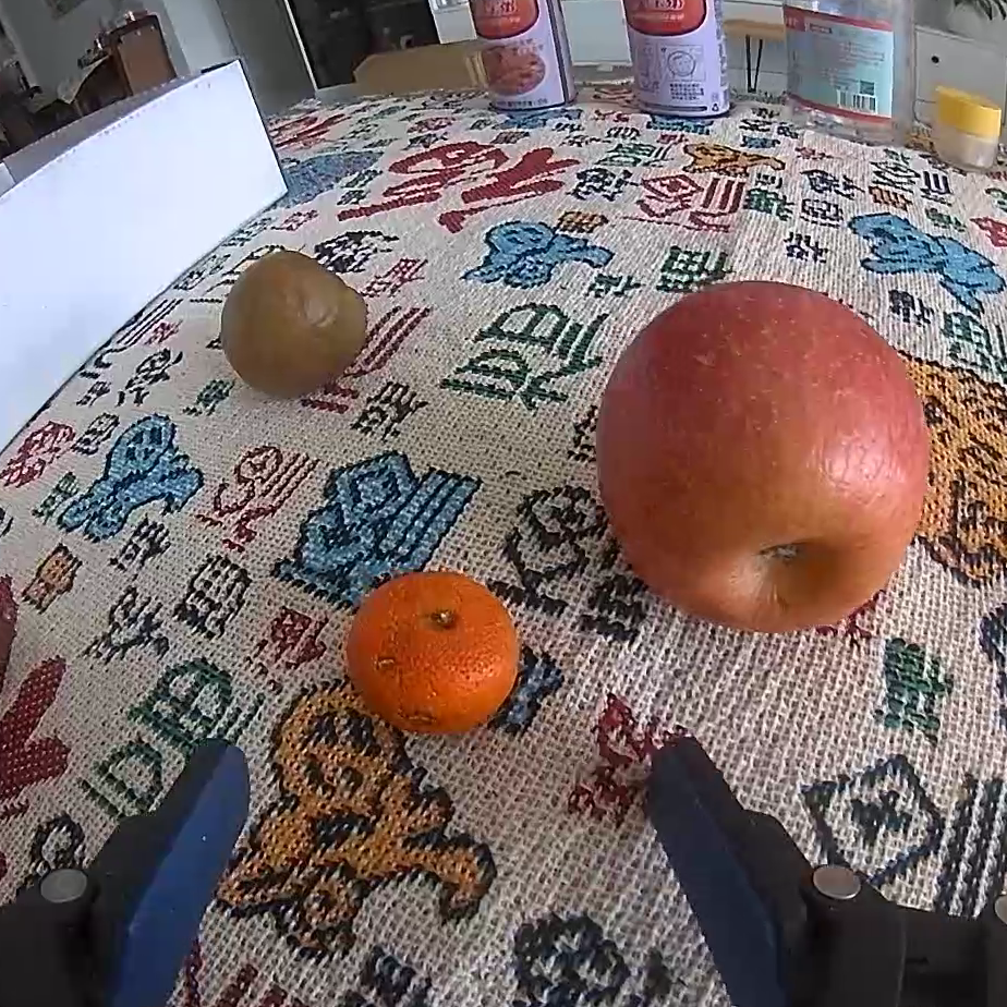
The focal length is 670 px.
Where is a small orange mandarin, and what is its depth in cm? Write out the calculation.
Pixel: (433, 652)
Opposite edges: (344, 652), (520, 652)
Apparent size = 520 - 344 = 176 px
True size ~ 3.3 cm
Distance from the camera = focal length * true size / apparent size = 670 * 3.3 / 176 = 12.6 cm
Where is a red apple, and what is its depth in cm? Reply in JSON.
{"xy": [763, 456], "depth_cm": 9.3}
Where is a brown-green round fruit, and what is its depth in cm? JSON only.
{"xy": [291, 338], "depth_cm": 19.3}
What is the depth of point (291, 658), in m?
0.156
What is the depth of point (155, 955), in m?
0.070
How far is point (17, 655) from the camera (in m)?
0.178
